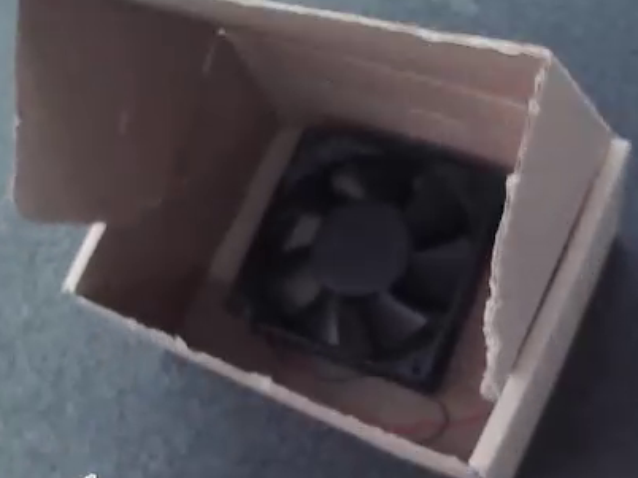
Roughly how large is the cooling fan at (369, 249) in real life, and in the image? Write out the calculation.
True size ≈ 10.2 cm
Edges: (328, 358), (411, 143)
Size in the image = sqrt((411 - 328)^2 + (358 - 143)^2) = 230 px
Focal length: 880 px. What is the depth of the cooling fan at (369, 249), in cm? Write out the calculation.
Depth = focal length * true size / size in the image = 880 * 10.2 / 230 = 39.0 cm
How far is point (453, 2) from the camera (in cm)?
40.9
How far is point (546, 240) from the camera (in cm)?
26.1
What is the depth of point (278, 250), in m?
0.38
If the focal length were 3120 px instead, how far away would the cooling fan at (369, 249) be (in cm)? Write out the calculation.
Depth = focal length * true size / size in the image = 3120 * 10.2 / 230 = 138.4 cm
